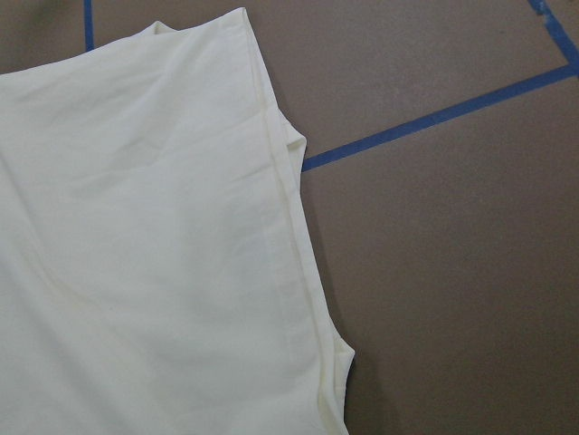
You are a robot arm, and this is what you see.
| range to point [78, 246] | 36 centimeters |
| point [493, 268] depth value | 27 centimeters |
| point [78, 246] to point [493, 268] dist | 33 centimeters |
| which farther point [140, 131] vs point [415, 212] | point [140, 131] |
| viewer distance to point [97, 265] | 35 centimeters |
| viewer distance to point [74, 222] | 37 centimeters |
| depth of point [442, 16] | 34 centimeters |
